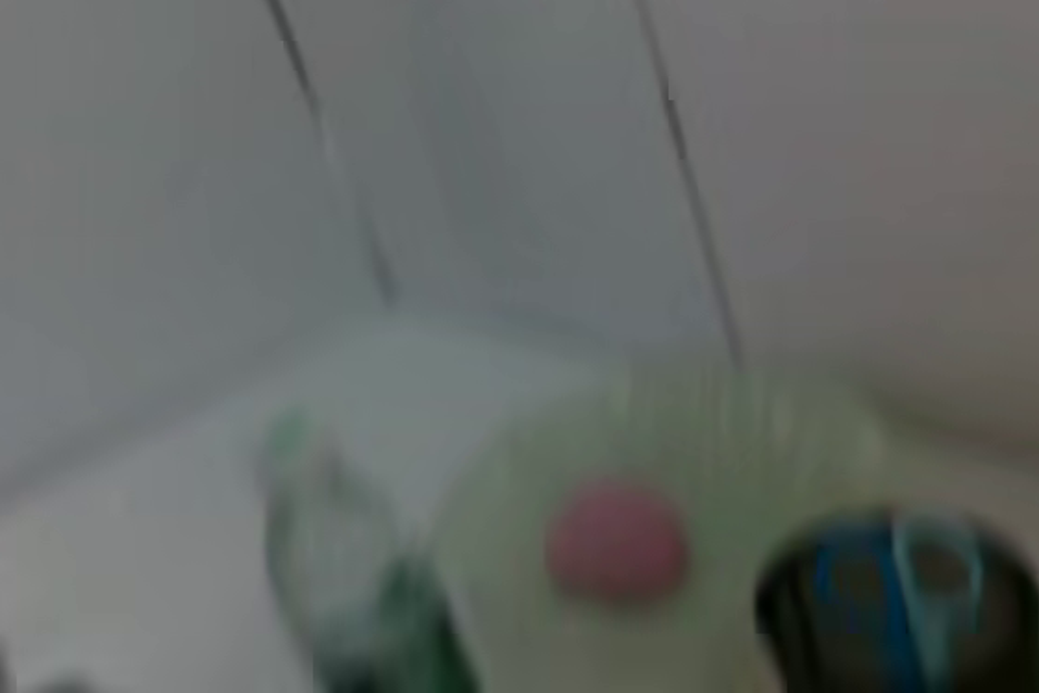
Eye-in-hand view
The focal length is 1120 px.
<question>Is the pink peach too wide for fingers limited to a 0.1 metres opening?</question>
<answer>no</answer>
<question>Which direction, right or left, gets the green-labelled bottle over to the dark pen holder near (821, 653)?</question>
<answer>right</answer>
<question>Horizontally in the photo, is the path from the pale green fruit plate near (771, 427) to the pink peach to the right or to the left?</question>
<answer>left</answer>
